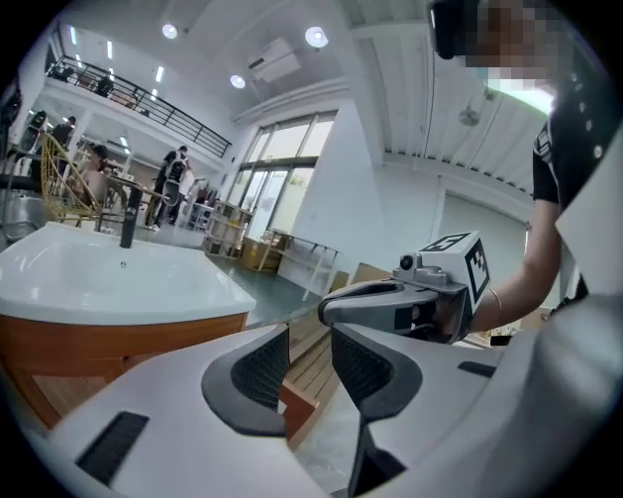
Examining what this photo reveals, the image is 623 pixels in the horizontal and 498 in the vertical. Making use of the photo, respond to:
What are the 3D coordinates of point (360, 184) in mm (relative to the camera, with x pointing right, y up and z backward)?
(836, 1111, -2402)

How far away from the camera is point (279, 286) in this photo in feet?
6.718

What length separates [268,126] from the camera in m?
4.487

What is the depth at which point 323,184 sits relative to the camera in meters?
2.727

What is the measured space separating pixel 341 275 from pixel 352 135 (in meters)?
2.793

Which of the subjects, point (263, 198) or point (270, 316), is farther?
point (263, 198)

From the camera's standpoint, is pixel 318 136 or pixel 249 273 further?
pixel 318 136

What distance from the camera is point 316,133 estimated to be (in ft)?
11.411

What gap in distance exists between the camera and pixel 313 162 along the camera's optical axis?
3223mm

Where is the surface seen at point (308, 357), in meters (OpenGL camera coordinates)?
(-0.022, -0.912, -1.085)

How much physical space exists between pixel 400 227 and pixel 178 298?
96.75 inches

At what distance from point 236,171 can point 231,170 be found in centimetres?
18.4

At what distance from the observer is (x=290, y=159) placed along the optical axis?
352.4 centimetres

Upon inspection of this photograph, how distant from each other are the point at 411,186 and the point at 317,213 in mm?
1646

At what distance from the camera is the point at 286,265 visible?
261.1 centimetres

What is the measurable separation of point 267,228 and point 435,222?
3399 mm

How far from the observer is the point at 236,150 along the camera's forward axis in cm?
452.3

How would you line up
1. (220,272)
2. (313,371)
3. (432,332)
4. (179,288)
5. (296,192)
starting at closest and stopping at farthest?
1. (432,332)
2. (179,288)
3. (220,272)
4. (313,371)
5. (296,192)

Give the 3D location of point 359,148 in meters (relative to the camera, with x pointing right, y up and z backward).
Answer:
(0.911, 1.933, -2.484)

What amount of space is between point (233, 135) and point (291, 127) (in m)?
2.679

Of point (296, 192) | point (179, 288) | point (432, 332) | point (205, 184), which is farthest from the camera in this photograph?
point (205, 184)

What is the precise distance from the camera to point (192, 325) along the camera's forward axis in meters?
0.228
